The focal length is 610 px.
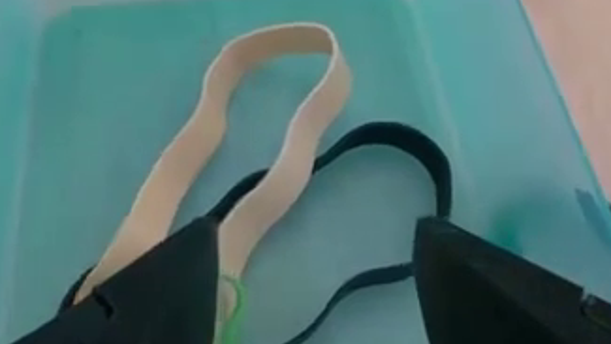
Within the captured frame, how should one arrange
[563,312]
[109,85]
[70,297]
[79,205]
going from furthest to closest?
1. [109,85]
2. [79,205]
3. [70,297]
4. [563,312]

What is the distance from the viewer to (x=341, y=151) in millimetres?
235

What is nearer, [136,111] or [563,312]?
[563,312]

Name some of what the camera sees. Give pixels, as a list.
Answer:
- black band (382, 162)
- tan band (262, 117)

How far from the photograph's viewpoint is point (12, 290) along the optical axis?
206mm

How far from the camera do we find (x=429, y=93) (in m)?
0.25

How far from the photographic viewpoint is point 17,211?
219 mm

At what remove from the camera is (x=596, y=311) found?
0.07 metres

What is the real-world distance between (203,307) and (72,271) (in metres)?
0.14

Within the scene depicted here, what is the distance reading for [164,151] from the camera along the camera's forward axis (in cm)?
23.3

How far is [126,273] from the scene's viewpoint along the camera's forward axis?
80mm

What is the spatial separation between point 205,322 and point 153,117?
0.16m

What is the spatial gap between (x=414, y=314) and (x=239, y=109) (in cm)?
10.2

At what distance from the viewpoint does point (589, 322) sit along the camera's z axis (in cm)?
7.1

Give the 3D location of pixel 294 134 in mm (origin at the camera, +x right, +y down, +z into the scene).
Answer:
(-5, -14, 220)

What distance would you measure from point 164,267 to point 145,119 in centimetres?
16.7

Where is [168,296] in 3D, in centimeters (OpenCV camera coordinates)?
(-1.7, 1.5, 7.4)

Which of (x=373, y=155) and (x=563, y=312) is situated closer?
(x=563, y=312)
